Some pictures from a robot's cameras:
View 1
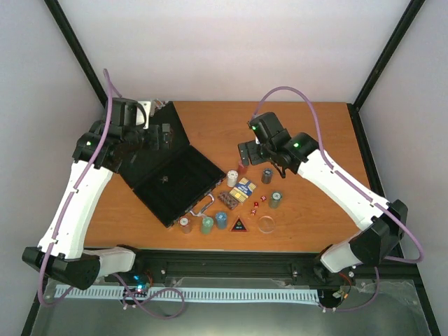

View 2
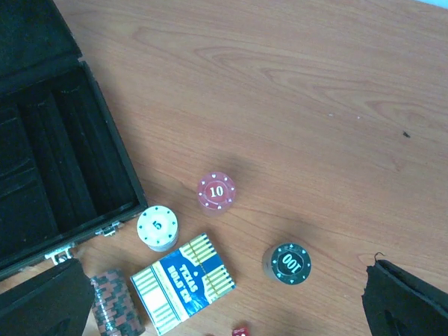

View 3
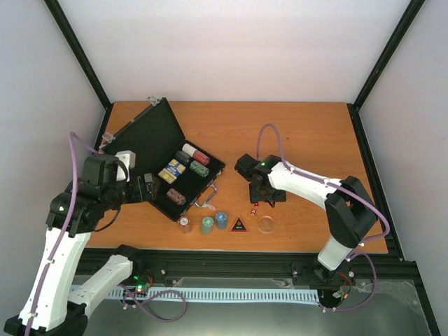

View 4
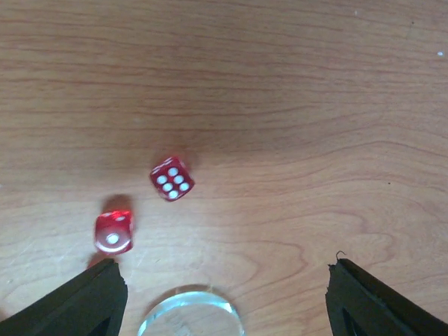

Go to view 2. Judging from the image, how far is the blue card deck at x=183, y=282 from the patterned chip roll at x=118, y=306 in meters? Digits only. 0.065
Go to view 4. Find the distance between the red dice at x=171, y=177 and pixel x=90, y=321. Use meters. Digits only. 0.067
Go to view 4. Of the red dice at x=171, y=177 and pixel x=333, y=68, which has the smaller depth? red dice at x=171, y=177
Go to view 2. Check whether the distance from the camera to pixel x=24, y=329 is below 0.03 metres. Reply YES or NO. NO
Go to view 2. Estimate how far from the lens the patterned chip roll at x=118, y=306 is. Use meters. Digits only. 0.278
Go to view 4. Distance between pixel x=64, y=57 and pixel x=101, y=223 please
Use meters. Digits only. 0.073
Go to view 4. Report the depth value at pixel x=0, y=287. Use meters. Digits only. 0.139
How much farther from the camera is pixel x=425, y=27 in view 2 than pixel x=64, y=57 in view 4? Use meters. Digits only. 0.301
